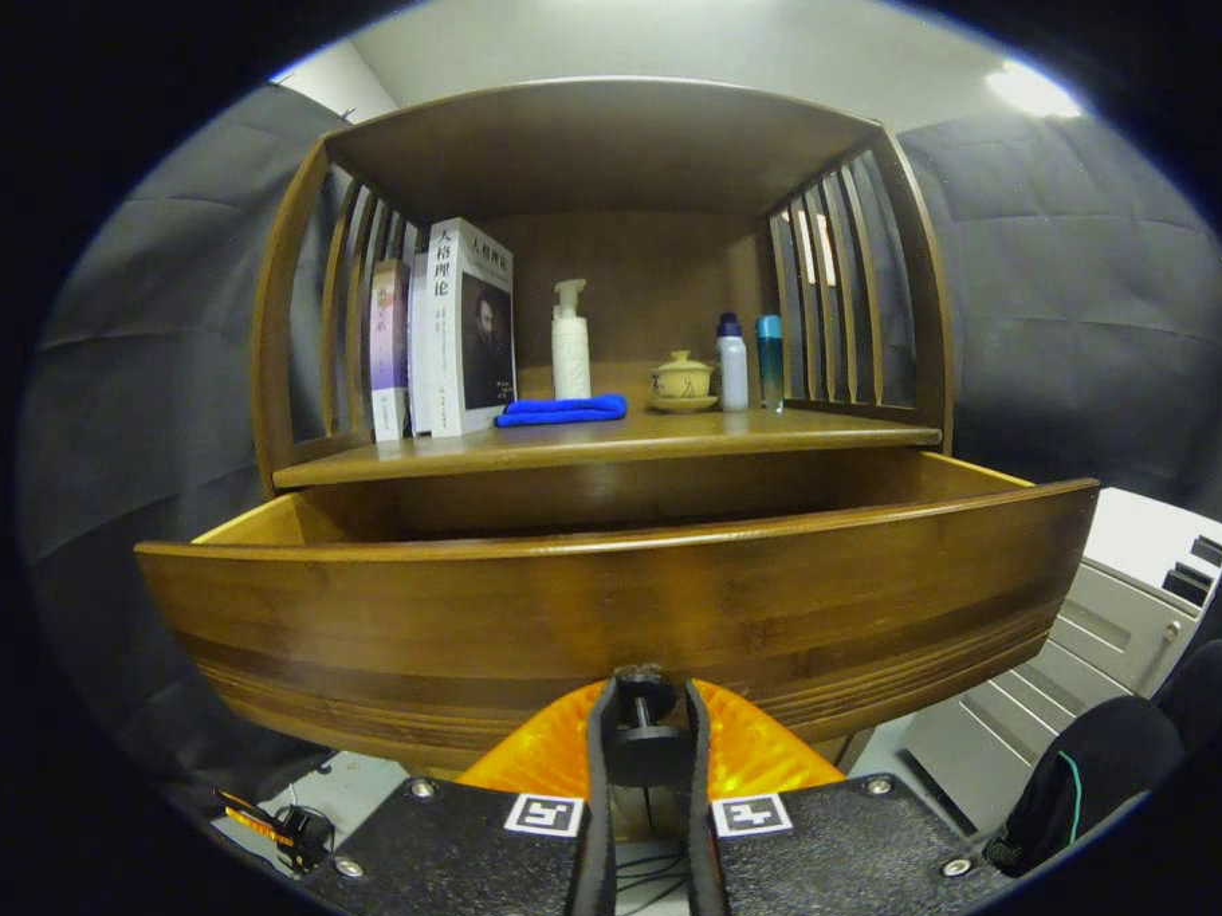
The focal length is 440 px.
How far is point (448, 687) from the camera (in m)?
0.14
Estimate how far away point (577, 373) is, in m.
0.49
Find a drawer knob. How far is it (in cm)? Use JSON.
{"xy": [641, 695], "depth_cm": 13.3}
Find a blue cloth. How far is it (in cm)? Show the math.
Position in the image: (561, 411)
Endpoints: (497, 417), (627, 405)
Size in the image = √((627 - 497)² + (417 - 405)²) = 131 px
Actual size ≈ 14.2 cm
Distance = focal length × actual size / size in the image = 440 × 14.2 / 131 = 47.7 cm
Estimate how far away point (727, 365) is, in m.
0.50
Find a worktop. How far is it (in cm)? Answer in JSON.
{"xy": [611, 441], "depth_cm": 28.0}
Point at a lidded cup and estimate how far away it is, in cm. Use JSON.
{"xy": [682, 378], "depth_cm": 48.8}
